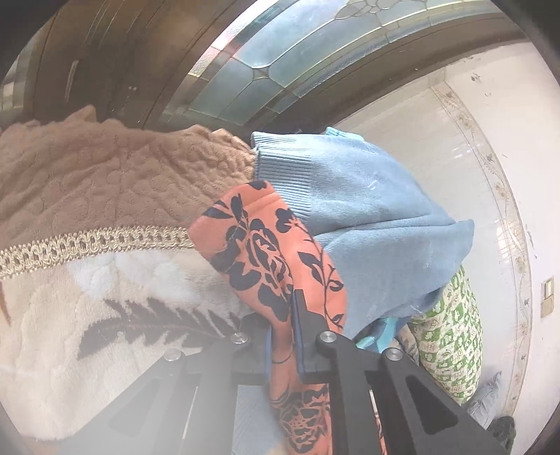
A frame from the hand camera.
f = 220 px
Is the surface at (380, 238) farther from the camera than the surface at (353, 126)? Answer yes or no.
No

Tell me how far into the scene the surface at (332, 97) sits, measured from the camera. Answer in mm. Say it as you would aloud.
Six hundred fifteen millimetres

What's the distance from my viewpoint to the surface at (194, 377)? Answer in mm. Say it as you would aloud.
Sixty-two millimetres

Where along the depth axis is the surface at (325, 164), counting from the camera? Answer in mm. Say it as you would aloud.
Two hundred thirty-nine millimetres

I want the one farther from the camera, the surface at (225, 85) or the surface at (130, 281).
The surface at (225, 85)

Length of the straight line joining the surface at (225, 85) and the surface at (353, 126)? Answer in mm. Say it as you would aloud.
Five hundred eighty-three millimetres

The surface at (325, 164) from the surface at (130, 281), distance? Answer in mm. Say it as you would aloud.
Two hundred twenty-eight millimetres

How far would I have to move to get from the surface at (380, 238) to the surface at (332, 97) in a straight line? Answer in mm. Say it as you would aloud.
Six hundred thirty-eight millimetres

